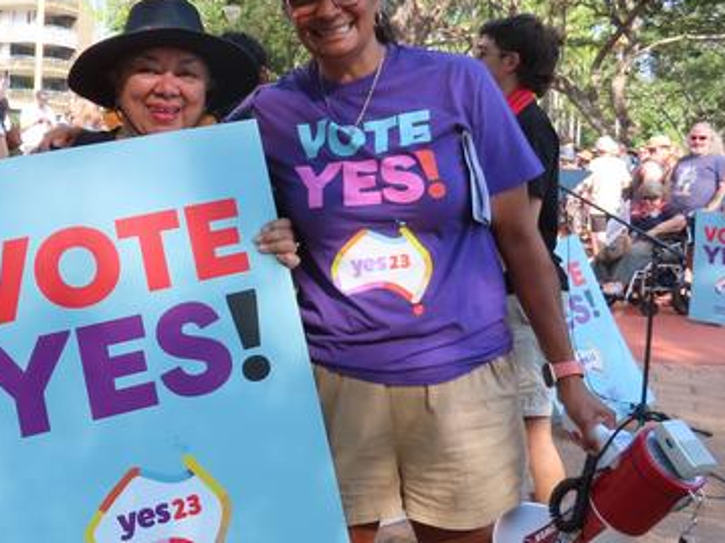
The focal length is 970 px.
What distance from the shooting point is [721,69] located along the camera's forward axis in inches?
1608

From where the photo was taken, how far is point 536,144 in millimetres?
3209

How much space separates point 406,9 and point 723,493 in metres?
9.16

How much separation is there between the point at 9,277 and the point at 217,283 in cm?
39

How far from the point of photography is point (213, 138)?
74.1 inches

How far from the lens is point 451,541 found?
2.11 m

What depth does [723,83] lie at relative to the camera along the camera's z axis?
154ft

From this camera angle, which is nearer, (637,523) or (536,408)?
(637,523)

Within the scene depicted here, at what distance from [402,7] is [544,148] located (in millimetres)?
10092

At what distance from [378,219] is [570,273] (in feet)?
11.8

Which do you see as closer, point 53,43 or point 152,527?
point 152,527

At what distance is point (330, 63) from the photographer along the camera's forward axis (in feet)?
6.63

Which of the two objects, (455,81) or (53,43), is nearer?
(455,81)

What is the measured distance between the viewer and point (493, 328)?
6.82 feet

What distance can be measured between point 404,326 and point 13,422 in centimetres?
78

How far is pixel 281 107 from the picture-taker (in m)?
2.06

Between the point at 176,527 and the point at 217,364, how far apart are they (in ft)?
1.04

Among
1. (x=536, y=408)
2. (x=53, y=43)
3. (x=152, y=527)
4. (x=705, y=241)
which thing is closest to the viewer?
(x=152, y=527)

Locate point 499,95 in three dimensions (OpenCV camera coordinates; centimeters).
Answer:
(28, -36, 203)

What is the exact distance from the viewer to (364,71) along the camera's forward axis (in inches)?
79.2

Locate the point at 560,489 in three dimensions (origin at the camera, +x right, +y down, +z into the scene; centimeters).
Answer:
(44, 49, 226)

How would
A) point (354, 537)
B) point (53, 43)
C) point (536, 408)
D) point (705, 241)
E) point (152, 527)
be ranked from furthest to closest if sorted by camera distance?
point (53, 43), point (705, 241), point (536, 408), point (354, 537), point (152, 527)

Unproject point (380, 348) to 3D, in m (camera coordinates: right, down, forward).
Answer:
(0.04, 0.16, 1.99)
